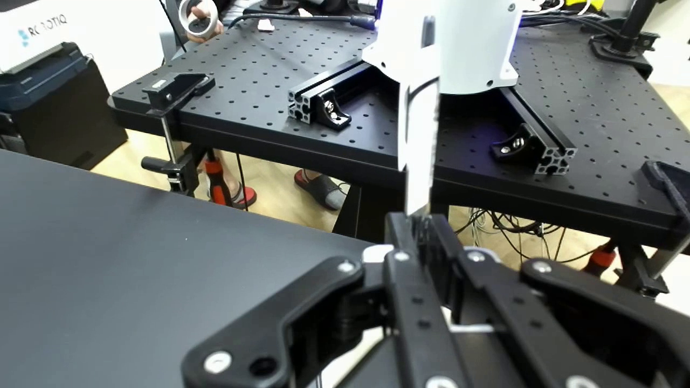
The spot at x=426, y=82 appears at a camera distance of 14.3cm.
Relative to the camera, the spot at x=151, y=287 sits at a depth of 32.9cm.
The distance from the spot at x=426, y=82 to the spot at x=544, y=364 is 10.1cm.
